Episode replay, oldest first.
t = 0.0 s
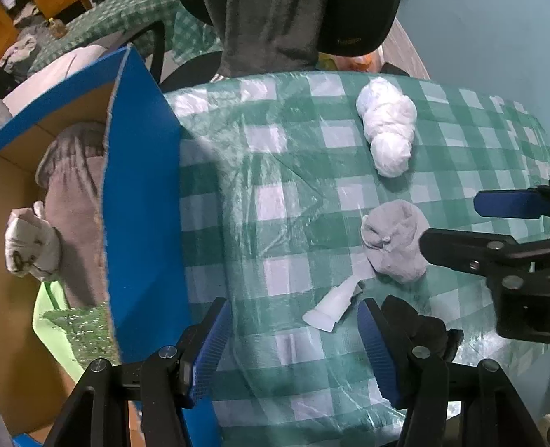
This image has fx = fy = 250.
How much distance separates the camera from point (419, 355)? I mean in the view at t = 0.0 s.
Around 0.066 metres
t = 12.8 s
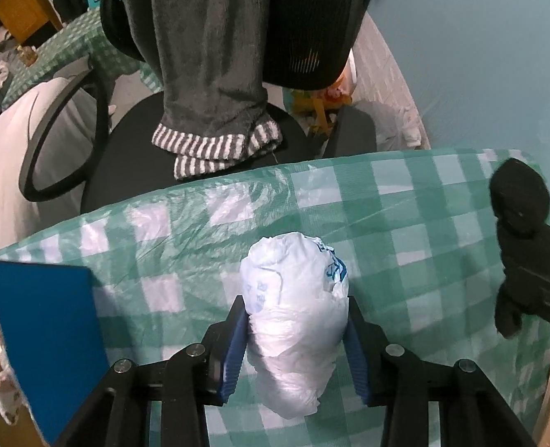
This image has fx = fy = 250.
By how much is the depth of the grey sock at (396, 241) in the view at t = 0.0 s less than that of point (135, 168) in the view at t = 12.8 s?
0.283 metres
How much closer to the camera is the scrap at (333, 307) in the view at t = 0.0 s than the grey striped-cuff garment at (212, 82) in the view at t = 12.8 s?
0.215 metres
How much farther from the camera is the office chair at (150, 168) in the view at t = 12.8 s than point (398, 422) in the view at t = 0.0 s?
0.280 metres
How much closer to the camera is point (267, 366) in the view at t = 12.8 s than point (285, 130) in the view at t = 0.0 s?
0.128 metres
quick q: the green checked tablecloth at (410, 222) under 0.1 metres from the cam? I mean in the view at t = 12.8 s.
No
